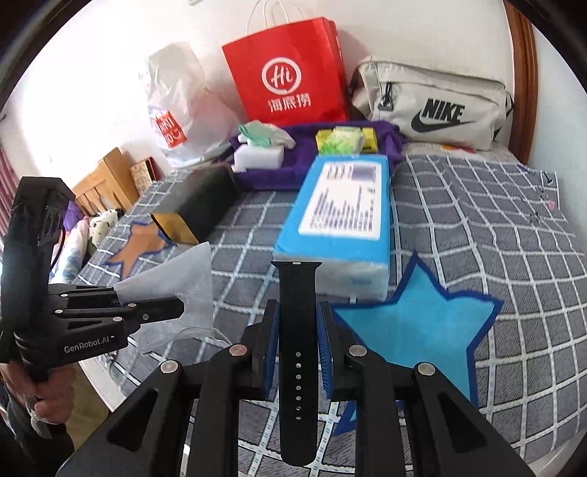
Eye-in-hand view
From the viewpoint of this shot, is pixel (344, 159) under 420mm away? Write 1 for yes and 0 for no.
1
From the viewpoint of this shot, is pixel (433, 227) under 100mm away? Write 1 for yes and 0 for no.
0
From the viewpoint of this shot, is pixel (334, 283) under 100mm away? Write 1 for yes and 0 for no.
0
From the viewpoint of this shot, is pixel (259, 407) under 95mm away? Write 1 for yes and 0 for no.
0
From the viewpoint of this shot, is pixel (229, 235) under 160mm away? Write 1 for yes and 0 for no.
0
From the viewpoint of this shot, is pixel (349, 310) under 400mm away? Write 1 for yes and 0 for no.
1
